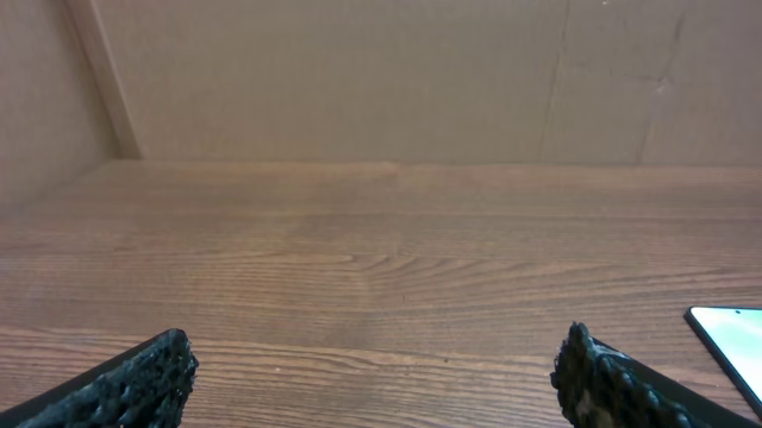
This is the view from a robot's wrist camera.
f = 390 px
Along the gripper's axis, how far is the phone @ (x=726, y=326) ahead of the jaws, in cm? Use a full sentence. Looking down the gripper's axis, the fingertips are behind the phone @ (x=726, y=326) by 16.3 cm.
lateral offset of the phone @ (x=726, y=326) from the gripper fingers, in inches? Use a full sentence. Measured sideways from the fingers, the position of the phone @ (x=726, y=326) is 10.8 in to the right.
